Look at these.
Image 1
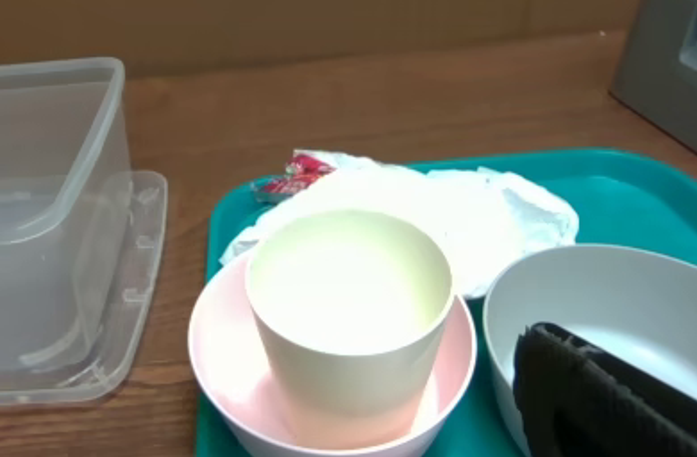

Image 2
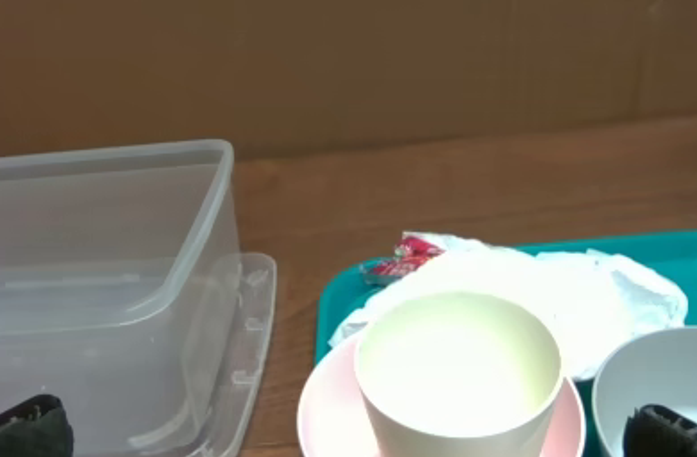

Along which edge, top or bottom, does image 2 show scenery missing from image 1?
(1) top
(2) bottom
1
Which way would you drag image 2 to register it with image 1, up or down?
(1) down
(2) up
2
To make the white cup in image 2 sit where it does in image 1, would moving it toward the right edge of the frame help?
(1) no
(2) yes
1
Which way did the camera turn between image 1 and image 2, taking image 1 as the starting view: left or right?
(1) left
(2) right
1
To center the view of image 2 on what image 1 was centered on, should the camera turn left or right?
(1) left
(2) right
2
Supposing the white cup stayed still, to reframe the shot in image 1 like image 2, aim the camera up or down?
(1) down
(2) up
2
